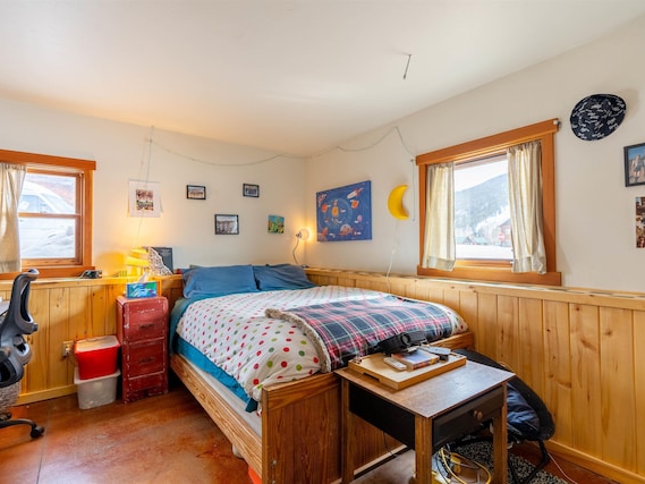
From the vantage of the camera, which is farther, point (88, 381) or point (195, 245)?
point (195, 245)

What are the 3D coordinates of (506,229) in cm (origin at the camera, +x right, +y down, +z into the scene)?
(133, -9, 246)

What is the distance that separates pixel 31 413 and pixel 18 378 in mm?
829

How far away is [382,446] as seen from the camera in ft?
6.02

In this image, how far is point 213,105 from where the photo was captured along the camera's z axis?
2785 mm

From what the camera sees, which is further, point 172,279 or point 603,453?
point 172,279

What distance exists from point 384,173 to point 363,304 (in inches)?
60.7

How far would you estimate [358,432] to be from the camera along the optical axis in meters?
1.72

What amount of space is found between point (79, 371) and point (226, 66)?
2493 mm

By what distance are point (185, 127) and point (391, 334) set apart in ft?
9.17

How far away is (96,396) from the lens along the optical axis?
2494 millimetres

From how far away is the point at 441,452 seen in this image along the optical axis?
1802 mm

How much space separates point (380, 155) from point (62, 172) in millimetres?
2980

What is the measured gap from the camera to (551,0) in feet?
5.49

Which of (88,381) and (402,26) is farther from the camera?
(88,381)

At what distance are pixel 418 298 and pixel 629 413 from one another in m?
1.35

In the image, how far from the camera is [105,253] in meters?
3.01

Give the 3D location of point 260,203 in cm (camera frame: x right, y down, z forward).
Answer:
(-77, -47, 400)

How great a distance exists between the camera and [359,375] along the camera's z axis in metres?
1.57

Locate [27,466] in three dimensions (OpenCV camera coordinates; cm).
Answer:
(-165, 126, 179)

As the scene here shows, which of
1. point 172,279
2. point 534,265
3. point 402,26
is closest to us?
point 402,26

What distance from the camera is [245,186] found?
152 inches

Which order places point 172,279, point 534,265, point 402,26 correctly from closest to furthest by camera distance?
point 402,26
point 534,265
point 172,279
